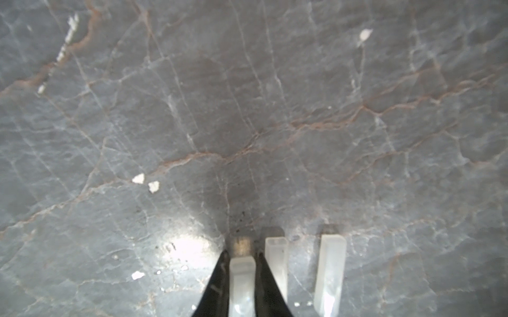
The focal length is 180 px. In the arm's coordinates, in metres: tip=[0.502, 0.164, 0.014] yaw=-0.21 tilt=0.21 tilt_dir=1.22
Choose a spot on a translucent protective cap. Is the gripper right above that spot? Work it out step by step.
Translucent protective cap: pixel (242, 276)
Spot straight below the gripper: (245, 259)
Gap right in the image ≈ -0.002 m
Gap up in the image ≈ 0.004 m
Image right, in the arm's axes = (cos(yaw), sin(yaw)) = (cos(-0.21), sin(-0.21)) = (0.978, -0.208)
Image up, in the arm's axes = (-sin(yaw), cos(yaw)) = (0.208, 0.978)
Move = gap right * image right + gap up * image up = -0.002 * (0.978, -0.208) + 0.004 * (0.208, 0.978) = (-0.001, 0.004) m
New position = tip + move = (0.502, 0.164) + (-0.001, 0.004) = (0.501, 0.168) m
Length of the move = sqrt((-0.001)^2 + 0.004^2) = 0.004 m
Lined up (within 0.02 m)? 0.004 < 0.02, so yes
